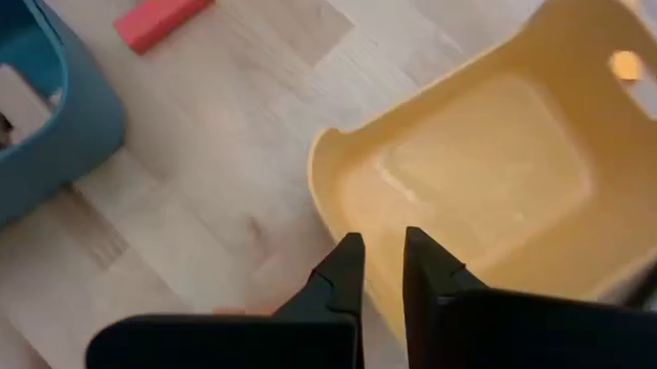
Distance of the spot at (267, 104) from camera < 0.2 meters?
No.
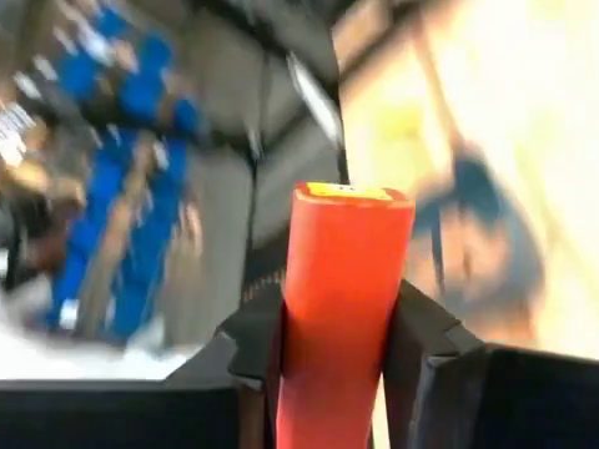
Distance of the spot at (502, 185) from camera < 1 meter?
Yes.
